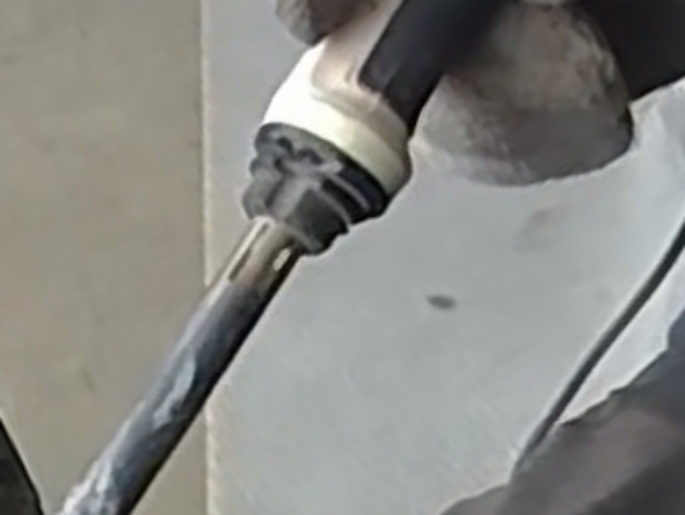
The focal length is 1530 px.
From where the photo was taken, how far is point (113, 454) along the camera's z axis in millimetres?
284

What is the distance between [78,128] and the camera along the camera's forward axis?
3.549 feet

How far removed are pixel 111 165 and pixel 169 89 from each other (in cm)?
8.1

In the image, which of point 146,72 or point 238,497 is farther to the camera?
point 146,72

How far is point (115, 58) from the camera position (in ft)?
3.703

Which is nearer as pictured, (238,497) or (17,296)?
(238,497)

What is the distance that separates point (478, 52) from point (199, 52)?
2.678 feet

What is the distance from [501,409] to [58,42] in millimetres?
476

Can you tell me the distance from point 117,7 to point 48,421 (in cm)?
41.0

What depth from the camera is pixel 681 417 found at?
0.417 metres

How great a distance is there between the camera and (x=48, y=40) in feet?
3.746

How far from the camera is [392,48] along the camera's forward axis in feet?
0.999

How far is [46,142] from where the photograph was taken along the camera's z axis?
3.528ft

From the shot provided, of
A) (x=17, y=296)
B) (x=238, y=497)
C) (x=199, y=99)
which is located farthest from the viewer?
(x=199, y=99)

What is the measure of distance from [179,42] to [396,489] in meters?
0.428

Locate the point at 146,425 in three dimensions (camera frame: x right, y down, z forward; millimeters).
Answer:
(-36, 31, 285)

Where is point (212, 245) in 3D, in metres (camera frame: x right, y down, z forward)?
(-0.086, -0.008, 1.003)

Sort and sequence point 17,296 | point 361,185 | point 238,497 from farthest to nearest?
point 17,296 → point 238,497 → point 361,185

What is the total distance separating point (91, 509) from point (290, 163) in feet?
0.247

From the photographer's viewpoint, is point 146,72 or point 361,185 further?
point 146,72

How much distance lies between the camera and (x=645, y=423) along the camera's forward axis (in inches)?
16.54

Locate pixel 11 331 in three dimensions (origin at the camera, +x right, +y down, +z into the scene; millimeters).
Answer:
(-205, 46, 946)

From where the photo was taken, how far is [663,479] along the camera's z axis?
1.261 feet
